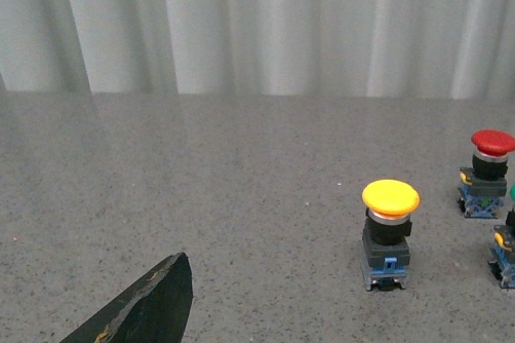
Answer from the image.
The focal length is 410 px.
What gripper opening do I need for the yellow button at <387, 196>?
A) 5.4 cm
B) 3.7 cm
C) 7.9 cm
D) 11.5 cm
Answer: B
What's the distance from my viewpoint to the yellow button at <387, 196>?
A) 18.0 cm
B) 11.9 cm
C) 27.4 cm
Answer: C
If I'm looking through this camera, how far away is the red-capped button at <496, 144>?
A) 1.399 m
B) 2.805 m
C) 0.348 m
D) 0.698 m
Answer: C
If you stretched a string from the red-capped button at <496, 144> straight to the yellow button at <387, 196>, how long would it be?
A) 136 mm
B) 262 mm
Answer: A
